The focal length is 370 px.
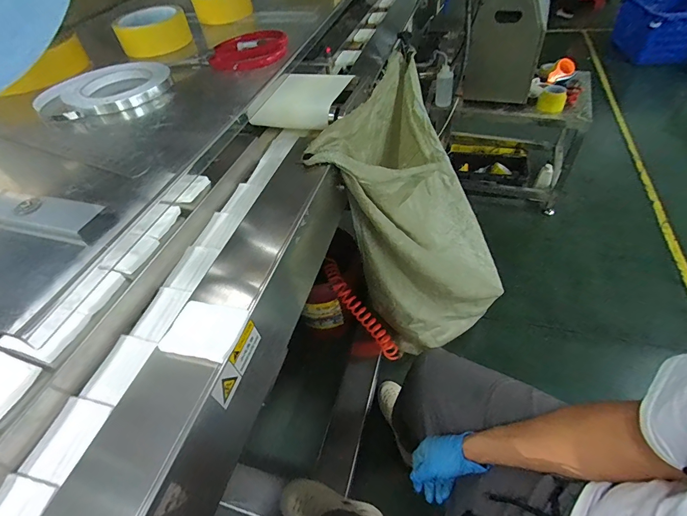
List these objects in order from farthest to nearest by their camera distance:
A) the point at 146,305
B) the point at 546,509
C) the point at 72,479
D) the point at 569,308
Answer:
1. the point at 569,308
2. the point at 72,479
3. the point at 146,305
4. the point at 546,509

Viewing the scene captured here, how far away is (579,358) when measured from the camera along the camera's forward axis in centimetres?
132.4

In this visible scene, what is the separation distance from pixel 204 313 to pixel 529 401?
557 millimetres

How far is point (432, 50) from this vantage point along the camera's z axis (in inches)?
88.13

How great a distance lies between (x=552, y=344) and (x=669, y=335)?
36.9 centimetres

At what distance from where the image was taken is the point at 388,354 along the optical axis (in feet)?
4.10

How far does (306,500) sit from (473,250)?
36.06 inches

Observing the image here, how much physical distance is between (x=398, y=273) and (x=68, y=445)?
0.78 metres

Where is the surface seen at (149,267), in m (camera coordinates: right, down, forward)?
(-0.309, 0.016, 0.580)

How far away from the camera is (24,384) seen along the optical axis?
17.41 inches

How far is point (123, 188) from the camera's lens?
0.29m

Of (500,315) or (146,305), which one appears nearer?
(146,305)

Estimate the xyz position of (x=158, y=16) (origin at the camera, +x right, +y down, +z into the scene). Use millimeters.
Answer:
(-263, -343, 520)

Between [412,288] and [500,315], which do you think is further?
[500,315]

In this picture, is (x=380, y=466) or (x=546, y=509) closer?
(x=546, y=509)

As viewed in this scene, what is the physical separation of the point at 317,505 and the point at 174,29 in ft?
3.27

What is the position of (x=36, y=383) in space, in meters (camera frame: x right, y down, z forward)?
(-0.379, 0.155, 0.452)

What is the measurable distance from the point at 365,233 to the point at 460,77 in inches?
41.17

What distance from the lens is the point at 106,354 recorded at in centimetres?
51.4

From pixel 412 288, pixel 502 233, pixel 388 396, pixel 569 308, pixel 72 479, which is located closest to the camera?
pixel 72 479

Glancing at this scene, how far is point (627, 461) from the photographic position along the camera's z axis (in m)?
0.43

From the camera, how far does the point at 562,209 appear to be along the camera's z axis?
171.4 cm

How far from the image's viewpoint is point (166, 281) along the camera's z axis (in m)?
0.60
